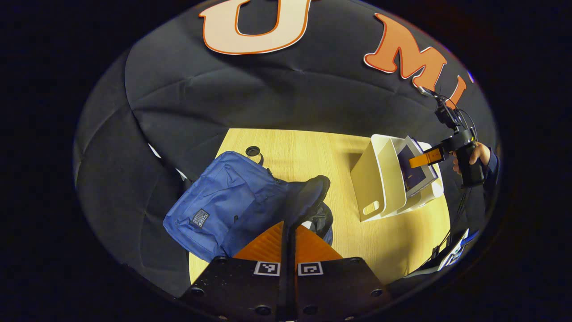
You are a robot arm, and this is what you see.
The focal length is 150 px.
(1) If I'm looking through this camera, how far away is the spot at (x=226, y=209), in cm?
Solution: About 30.2cm
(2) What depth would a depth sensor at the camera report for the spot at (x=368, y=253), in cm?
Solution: About 30.6cm
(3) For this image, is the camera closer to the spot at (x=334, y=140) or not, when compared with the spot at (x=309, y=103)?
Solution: No
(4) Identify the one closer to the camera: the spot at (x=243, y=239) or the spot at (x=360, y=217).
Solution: The spot at (x=243, y=239)
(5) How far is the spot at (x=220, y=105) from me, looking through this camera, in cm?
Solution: About 45.2cm
